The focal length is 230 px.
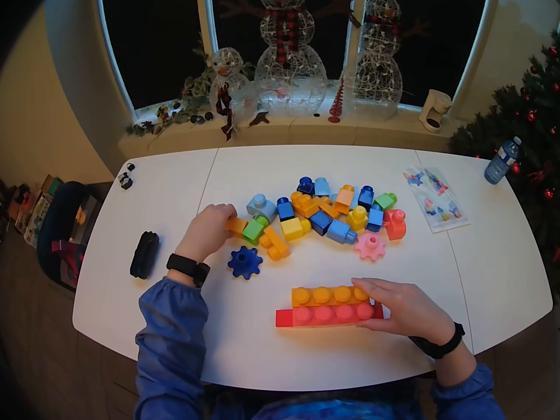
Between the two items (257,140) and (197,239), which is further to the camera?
(257,140)

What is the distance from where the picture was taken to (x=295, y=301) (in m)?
0.33

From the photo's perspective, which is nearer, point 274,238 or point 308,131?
point 274,238

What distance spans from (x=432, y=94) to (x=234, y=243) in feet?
4.65

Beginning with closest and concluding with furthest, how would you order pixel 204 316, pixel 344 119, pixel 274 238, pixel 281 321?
pixel 204 316
pixel 281 321
pixel 274 238
pixel 344 119

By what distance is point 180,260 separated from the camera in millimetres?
330

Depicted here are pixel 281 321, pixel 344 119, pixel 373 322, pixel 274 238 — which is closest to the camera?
pixel 373 322

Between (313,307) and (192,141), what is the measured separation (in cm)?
130.5

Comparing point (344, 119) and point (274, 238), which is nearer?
point (274, 238)

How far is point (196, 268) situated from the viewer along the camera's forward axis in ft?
1.09

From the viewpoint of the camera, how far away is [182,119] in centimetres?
136.1

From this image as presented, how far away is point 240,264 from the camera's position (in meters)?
0.42

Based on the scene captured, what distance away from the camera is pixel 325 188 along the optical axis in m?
0.50

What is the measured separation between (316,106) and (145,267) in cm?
121.9

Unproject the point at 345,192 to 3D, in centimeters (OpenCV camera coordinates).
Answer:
(13.0, -3.5, 43.9)

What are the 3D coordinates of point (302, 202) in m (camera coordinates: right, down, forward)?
(0.043, -0.016, 0.446)

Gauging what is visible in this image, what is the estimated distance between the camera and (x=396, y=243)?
1.407 feet

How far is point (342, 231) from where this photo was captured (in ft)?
1.41

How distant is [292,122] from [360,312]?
1.19 meters

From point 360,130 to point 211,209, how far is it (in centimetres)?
112.1

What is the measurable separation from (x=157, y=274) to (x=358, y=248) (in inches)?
17.00

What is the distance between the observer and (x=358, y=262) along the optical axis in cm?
41.6

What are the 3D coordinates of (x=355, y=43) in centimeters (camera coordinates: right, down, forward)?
(38.3, -94.8, 98.2)
